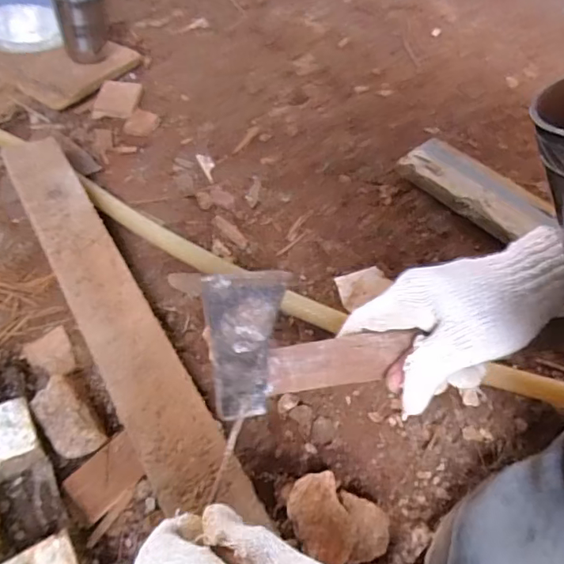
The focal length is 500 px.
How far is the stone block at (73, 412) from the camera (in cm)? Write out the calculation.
Opposite edges: (49, 377), (92, 453)
Physical size ≈ 6.5 cm
Size in the image = √((92 − 49)² + (453 − 377)²) = 87 px
Distance = focal length × physical size / size in the image = 500 × 6.5 / 87 = 37.4 cm
